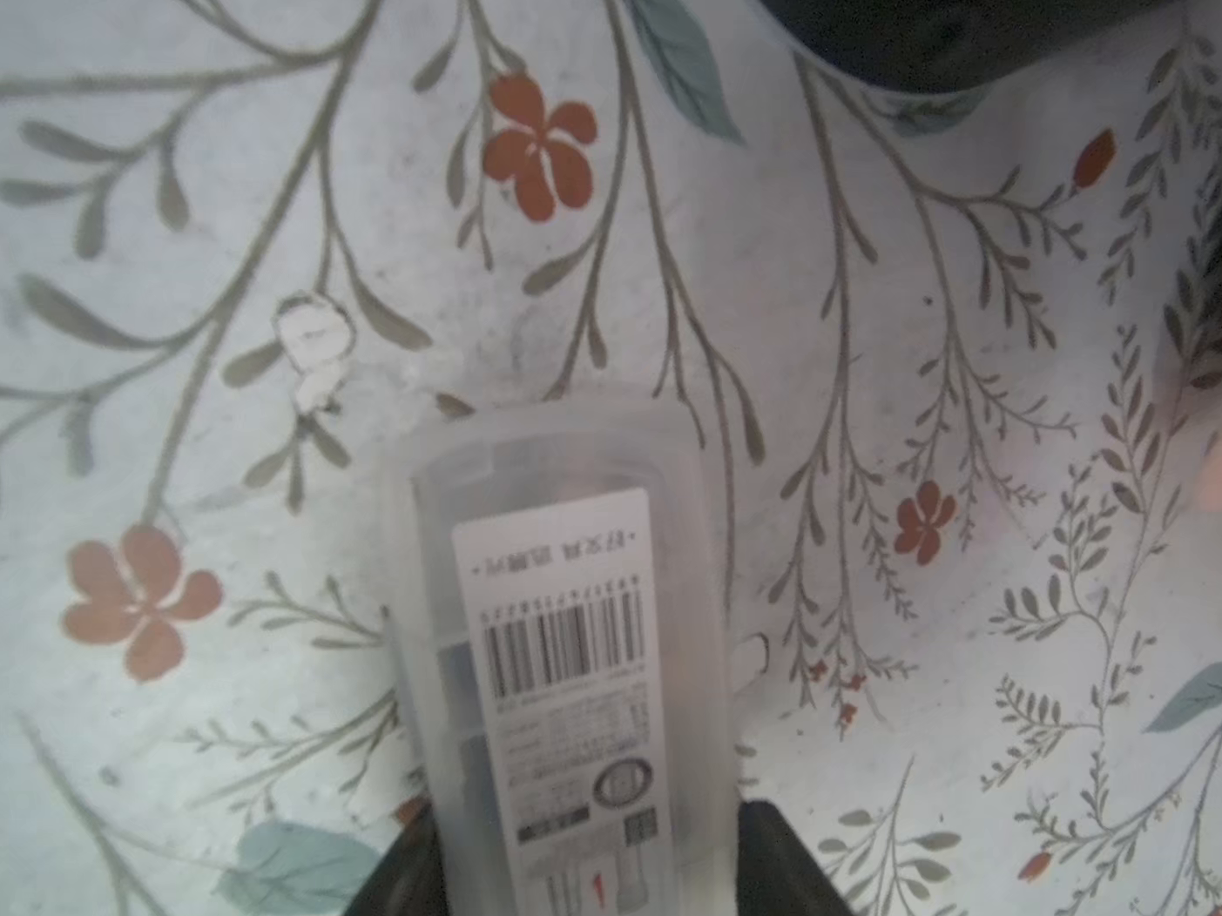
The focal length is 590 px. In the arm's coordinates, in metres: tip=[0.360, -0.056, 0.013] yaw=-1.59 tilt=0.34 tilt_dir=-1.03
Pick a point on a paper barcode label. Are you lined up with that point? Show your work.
Paper barcode label: pixel (577, 880)
Spot straight below the gripper: (610, 829)
Gap right in the picture ≈ -0.008 m
Gap up in the picture ≈ 0.004 m
Picture right, in the arm's axes = (cos(yaw), sin(yaw)) = (cos(-1.59), sin(-1.59)) = (-0.019, -1.000)
Picture up, in the arm's axes = (-sin(yaw), cos(yaw)) = (1.000, -0.019)
Move = gap right * picture right + gap up * picture up = -0.008 * (-0.019, -1.000) + 0.004 * (1.000, -0.019) = (0.004, 0.008) m
Goal = tip + move = (0.360, -0.056) + (0.004, 0.008) = (0.364, -0.048) m
Length of the move = sqrt(0.004^2 + 0.008^2) = 0.009 m
Lined up (within 0.02 m)? 0.009 < 0.02, so yes
